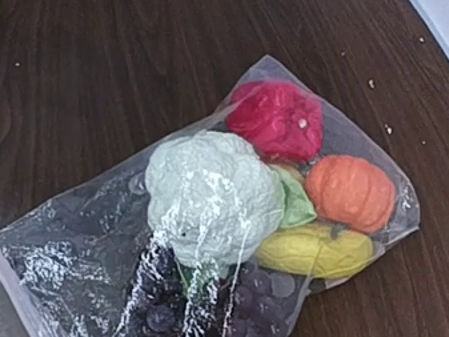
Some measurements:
1. Any idea which is longer in real life, the cauliflower or the food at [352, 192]?
the cauliflower
2. in this photo, which way does the food have to slide to end up at the cauliflower: right or left?
left
